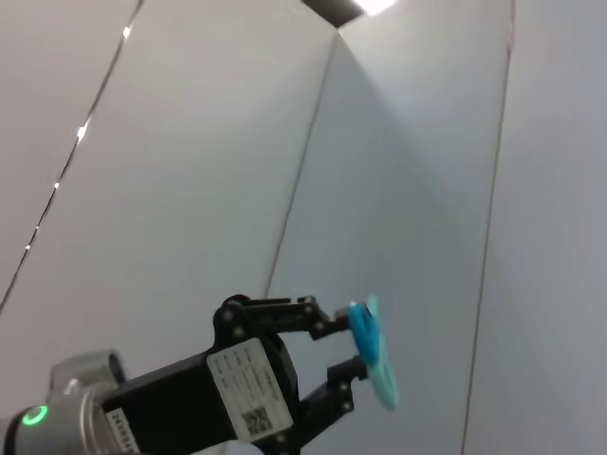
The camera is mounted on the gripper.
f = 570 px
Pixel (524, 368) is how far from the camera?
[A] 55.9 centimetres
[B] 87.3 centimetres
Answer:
A
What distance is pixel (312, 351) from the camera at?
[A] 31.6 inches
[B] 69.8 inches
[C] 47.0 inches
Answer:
A
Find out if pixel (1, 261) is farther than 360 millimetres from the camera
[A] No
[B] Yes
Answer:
B
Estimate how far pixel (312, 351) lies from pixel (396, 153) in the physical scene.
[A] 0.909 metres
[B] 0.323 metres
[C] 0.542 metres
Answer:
B
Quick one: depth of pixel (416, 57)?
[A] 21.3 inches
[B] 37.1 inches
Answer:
B
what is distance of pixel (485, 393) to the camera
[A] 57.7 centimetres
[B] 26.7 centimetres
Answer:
A
